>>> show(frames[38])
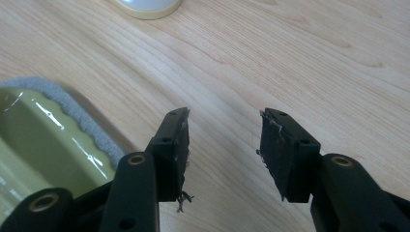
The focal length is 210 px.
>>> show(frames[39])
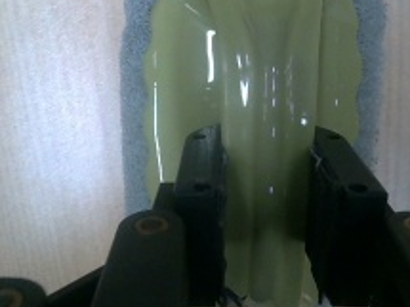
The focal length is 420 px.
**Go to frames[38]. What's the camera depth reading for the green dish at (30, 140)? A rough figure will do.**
12 centimetres

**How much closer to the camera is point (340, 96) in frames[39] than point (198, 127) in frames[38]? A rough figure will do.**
5 centimetres

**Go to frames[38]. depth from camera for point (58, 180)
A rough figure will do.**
11 centimetres

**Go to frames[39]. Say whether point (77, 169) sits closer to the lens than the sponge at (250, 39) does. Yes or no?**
no

